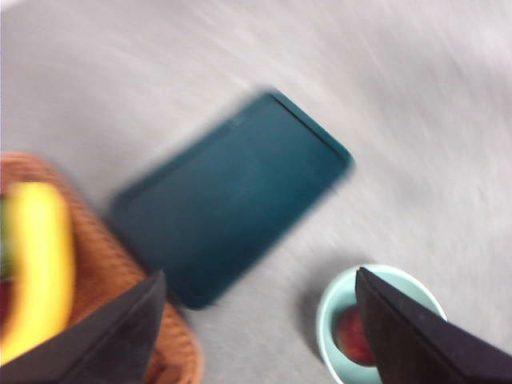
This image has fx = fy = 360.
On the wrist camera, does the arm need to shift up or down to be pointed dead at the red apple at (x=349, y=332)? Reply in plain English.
Down, in the camera frame.
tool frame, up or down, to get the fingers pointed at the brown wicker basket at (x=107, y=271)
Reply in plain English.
Shift down.
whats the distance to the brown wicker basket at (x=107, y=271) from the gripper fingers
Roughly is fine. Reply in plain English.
Looks like 268 mm.
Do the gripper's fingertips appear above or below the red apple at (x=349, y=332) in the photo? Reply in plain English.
In the photo, the gripper's fingertips are above the red apple at (x=349, y=332).
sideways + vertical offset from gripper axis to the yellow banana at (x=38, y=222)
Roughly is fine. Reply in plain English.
Shift 198 mm to the left and 66 mm down.
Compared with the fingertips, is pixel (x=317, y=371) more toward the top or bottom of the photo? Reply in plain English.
Pixel (x=317, y=371) is closer to the bottom edge than the fingertips.
